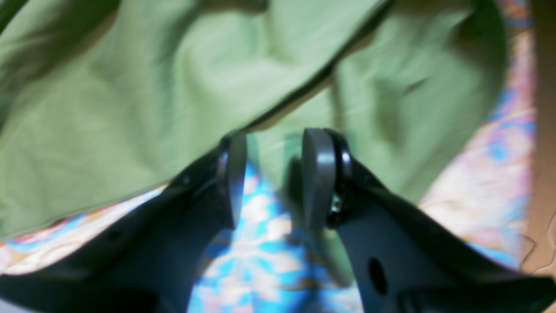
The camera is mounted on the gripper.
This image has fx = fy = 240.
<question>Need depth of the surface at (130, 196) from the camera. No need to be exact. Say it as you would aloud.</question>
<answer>fourteen centimetres</answer>
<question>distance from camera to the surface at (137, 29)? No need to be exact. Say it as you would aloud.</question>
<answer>fourteen centimetres</answer>
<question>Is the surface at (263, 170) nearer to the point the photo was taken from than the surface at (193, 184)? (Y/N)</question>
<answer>N</answer>
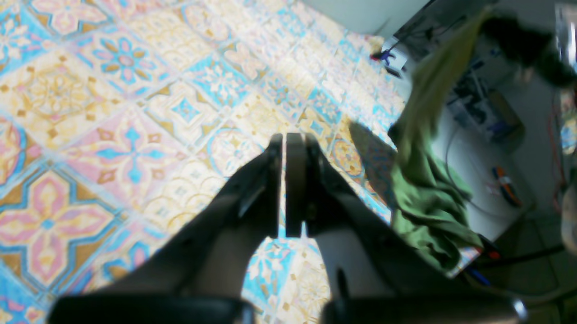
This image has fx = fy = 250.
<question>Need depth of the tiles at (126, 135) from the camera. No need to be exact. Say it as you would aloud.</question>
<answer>twenty-six centimetres</answer>
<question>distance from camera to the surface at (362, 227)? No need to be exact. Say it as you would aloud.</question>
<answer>seven centimetres</answer>
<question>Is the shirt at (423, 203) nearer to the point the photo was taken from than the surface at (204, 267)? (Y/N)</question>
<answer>N</answer>
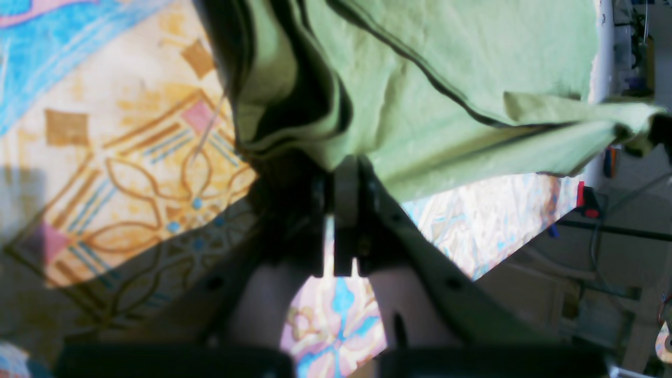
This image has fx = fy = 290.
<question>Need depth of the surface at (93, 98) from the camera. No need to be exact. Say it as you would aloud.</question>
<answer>six centimetres</answer>
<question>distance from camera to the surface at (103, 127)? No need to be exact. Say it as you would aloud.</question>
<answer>seven centimetres</answer>
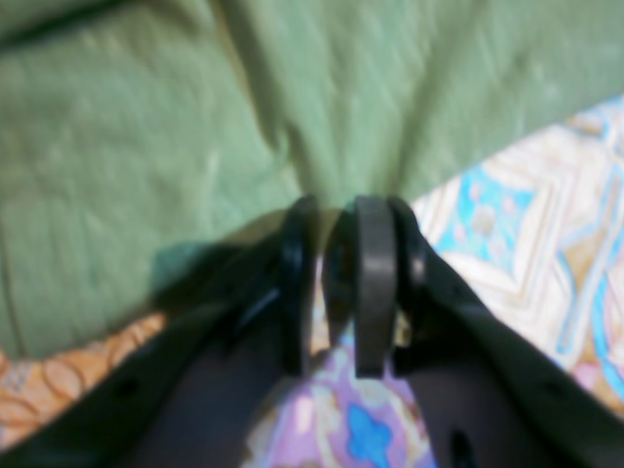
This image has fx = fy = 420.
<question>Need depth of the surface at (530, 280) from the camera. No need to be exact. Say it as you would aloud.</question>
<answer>twelve centimetres</answer>
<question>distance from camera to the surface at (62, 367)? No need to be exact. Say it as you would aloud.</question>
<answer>eleven centimetres</answer>
